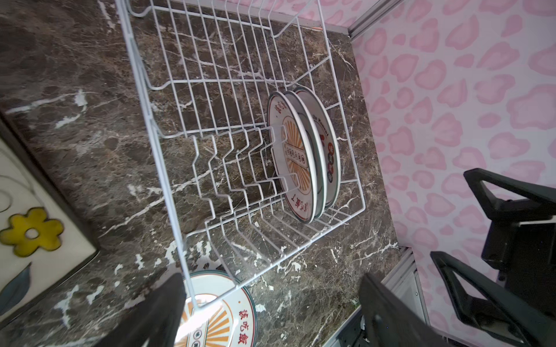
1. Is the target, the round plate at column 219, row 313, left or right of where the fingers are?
left
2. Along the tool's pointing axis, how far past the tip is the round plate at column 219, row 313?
12.5 cm
